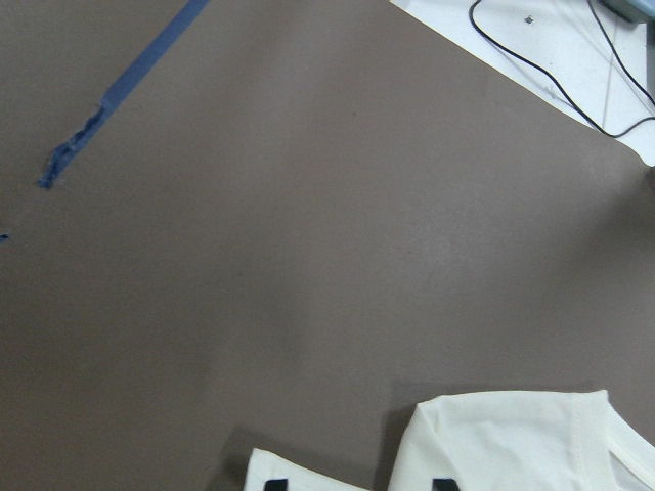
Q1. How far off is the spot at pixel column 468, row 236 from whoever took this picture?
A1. About 321 millimeters

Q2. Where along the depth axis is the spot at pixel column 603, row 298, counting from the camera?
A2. About 350 millimeters

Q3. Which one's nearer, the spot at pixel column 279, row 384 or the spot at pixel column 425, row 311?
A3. The spot at pixel column 279, row 384

